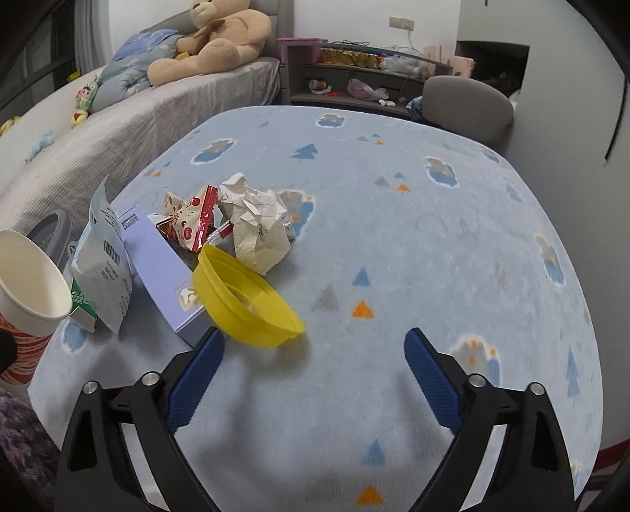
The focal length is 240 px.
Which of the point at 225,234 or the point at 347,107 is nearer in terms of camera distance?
the point at 225,234

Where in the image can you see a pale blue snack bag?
(104, 256)

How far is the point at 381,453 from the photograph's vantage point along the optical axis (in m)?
0.108

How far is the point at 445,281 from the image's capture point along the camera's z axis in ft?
0.615

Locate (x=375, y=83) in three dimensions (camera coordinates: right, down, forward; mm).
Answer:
(350, -1064, 1108)

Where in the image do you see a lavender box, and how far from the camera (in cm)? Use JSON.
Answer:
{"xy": [165, 272], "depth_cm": 13.4}

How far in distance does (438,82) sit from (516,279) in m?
0.723

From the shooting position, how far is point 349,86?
1033 mm

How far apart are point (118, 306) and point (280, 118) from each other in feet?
1.421

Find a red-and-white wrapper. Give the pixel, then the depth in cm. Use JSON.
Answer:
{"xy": [191, 221], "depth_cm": 14.4}

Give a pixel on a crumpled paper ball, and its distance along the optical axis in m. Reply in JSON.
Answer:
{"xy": [256, 227], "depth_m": 0.149}

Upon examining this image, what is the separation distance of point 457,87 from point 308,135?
614 mm

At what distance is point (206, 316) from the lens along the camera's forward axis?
126 millimetres

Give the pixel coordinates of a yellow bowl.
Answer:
(246,303)

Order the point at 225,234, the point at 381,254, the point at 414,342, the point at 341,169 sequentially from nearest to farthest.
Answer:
the point at 414,342 → the point at 225,234 → the point at 381,254 → the point at 341,169

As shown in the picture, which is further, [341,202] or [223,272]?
[341,202]

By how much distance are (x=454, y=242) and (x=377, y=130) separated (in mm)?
281

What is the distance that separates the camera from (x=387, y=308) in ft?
0.565

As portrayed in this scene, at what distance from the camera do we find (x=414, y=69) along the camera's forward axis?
39.22 inches

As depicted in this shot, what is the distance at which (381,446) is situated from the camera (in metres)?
0.111

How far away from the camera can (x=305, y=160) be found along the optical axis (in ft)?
0.987

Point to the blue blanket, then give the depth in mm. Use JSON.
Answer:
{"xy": [433, 244], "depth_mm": 214}

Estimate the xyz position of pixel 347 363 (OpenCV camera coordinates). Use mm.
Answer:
(20, 65, 147)
